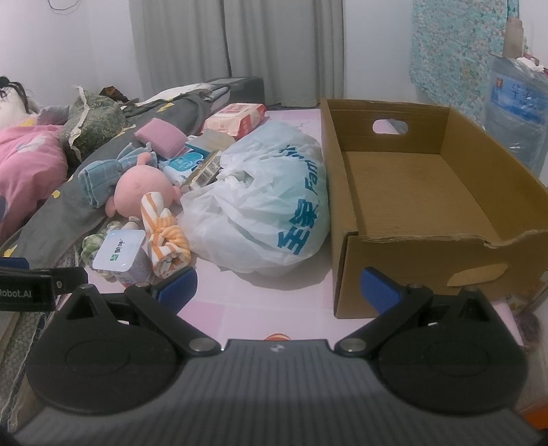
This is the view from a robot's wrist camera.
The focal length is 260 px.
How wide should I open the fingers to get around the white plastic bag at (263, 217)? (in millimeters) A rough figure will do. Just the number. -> 187
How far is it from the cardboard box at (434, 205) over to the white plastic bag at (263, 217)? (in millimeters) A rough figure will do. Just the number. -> 286
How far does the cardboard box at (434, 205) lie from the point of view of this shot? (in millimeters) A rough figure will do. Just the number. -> 355
